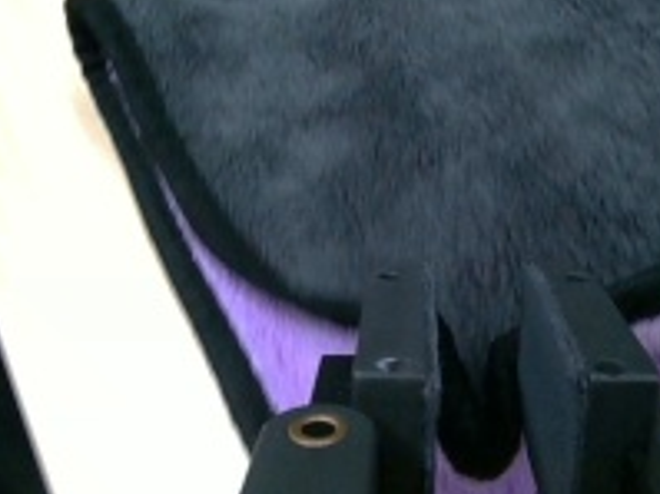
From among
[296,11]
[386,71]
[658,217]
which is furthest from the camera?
[296,11]

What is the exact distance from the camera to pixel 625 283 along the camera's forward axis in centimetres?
11.5

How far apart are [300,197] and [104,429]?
0.06 meters

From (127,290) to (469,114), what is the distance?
0.294 ft

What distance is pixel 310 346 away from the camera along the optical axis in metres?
0.14

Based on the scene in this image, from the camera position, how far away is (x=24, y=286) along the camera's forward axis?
184mm

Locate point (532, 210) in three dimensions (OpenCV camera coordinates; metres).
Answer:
(0.039, -0.007, 0.137)

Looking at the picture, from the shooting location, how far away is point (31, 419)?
0.16 metres

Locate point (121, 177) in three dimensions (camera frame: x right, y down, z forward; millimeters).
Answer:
(-55, -18, 199)

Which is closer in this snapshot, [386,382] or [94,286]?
[386,382]

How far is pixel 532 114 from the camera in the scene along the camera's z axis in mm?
159

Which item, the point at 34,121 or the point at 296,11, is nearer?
the point at 296,11

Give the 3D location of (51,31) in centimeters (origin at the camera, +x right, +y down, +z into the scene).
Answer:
(-9.1, -7.1, 24.8)

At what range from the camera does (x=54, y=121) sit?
8.64 inches

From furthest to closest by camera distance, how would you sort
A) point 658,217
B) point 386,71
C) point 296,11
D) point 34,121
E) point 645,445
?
point 34,121 > point 296,11 > point 386,71 > point 658,217 > point 645,445

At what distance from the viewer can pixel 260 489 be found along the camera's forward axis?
63 mm

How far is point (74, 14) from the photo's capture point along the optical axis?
220 mm

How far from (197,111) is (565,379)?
0.13 m

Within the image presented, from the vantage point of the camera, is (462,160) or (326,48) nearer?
(462,160)

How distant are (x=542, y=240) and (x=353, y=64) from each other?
0.07 m

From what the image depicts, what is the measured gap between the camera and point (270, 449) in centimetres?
6.9

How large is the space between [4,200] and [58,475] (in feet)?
0.28

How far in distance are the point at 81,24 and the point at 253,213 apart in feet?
0.32
